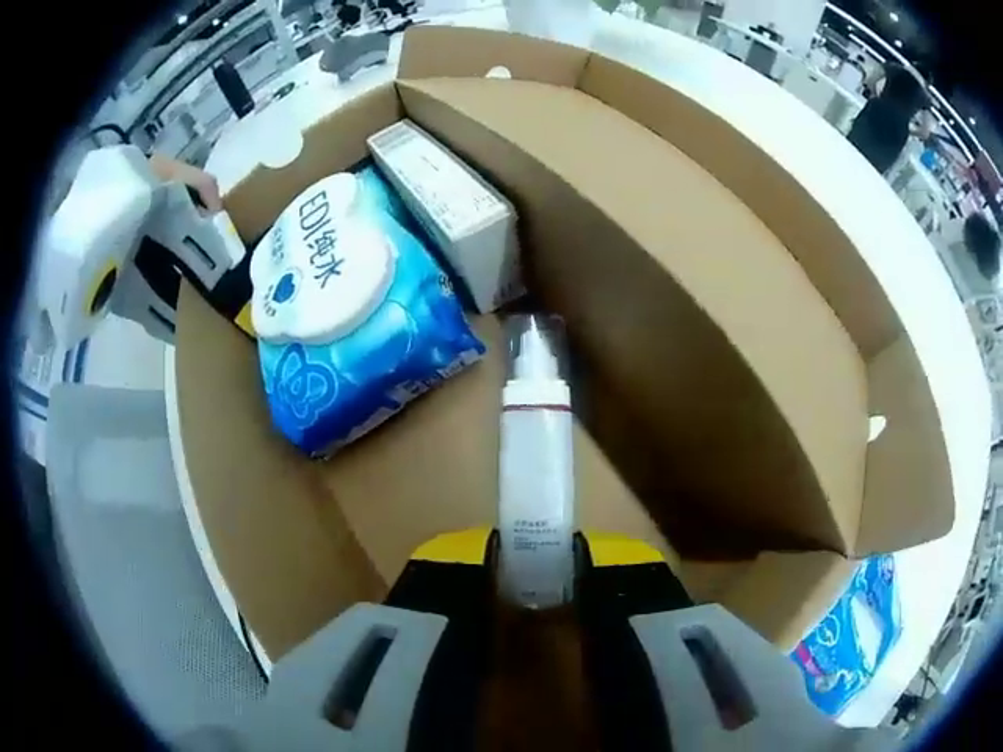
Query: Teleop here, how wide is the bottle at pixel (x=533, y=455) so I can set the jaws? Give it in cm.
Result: 2.8 centimetres
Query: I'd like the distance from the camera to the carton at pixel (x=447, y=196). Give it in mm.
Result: 111 millimetres
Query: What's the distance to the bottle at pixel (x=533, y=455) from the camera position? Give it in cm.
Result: 12.1 centimetres
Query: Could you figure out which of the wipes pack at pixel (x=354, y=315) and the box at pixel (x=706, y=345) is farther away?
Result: the wipes pack
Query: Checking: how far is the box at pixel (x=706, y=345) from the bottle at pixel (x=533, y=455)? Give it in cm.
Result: 7.3 centimetres
